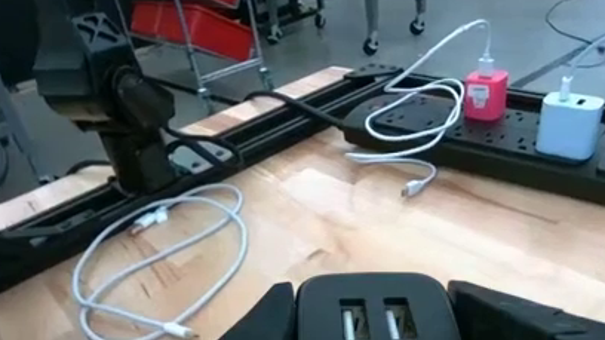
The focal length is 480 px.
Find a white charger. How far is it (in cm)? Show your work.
Position in the image: (571, 112)
Endpoints: (563, 156), (576, 93)
Apparent size = √((576 − 563)² + (156 − 93)²) = 64 px
True size ≈ 5.0 cm
Depth = focal length × true size / apparent size = 480 × 5.0 / 64 = 37.5 cm
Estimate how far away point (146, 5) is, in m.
3.02
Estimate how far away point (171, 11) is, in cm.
282.2
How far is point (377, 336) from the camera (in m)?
0.09
